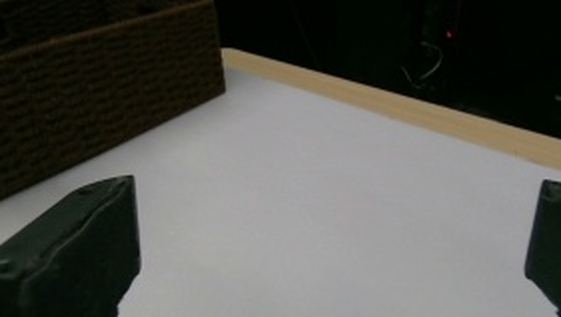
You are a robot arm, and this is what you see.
<question>What's the depth of the spot at (470, 124) in this frame?
[1] 50.7 cm
[2] 88.9 cm
[3] 156.0 cm</question>
<answer>[1] 50.7 cm</answer>
<question>What's the depth of the spot at (424, 138) in this frame?
[1] 6.4 cm
[2] 45.0 cm
[3] 23.5 cm
[4] 12.3 cm</question>
<answer>[2] 45.0 cm</answer>
<question>What's the depth of the spot at (334, 56) in this frame?
[1] 374.5 cm
[2] 96.5 cm
[3] 190.1 cm
[4] 48.9 cm</question>
<answer>[3] 190.1 cm</answer>
<question>What's the depth of the spot at (442, 268) in this frame?
[1] 16.8 cm
[2] 30.5 cm</question>
<answer>[2] 30.5 cm</answer>
<question>What's the depth of the spot at (350, 54) in this frame?
[1] 115.4 cm
[2] 294.6 cm
[3] 184.4 cm</question>
<answer>[3] 184.4 cm</answer>
